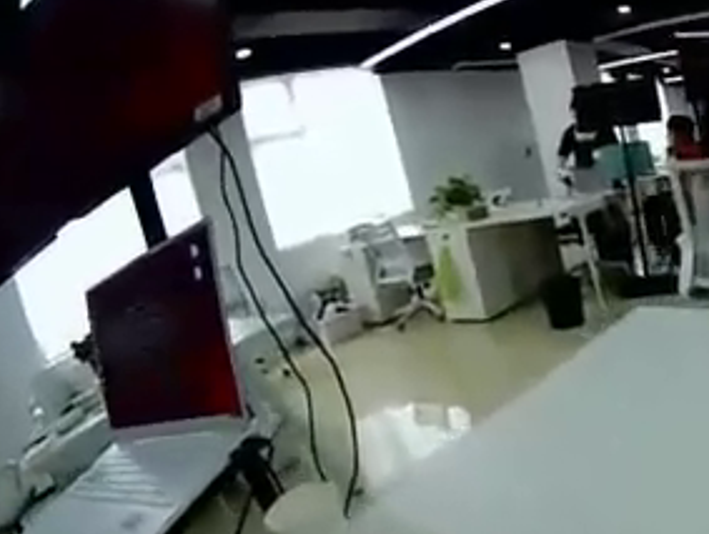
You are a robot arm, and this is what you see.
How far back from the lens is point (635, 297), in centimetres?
349.6 centimetres

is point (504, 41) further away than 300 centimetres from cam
Yes

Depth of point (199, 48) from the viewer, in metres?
0.427 metres

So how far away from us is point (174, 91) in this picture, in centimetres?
44.0 centimetres

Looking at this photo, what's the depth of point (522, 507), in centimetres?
44.5 centimetres

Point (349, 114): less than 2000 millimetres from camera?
No

